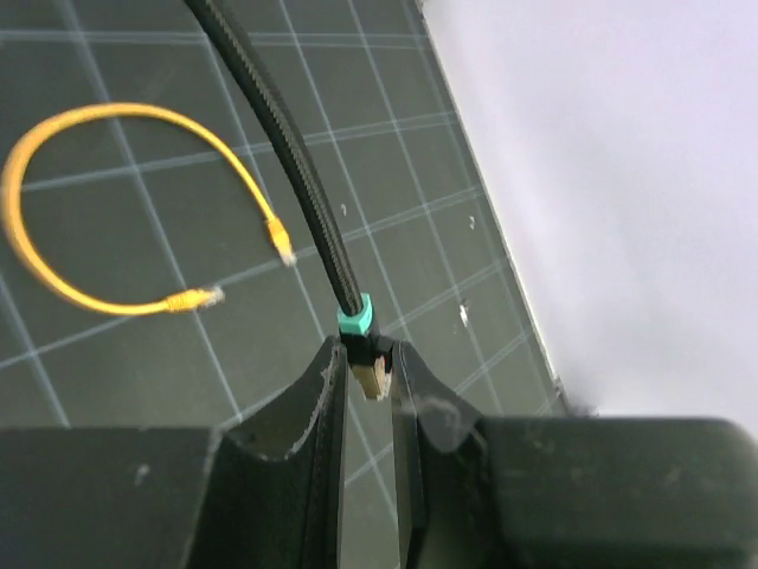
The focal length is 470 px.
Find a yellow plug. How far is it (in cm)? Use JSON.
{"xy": [280, 237], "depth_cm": 42.4}
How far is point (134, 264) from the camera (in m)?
0.348
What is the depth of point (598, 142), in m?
0.585
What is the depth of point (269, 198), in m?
0.431
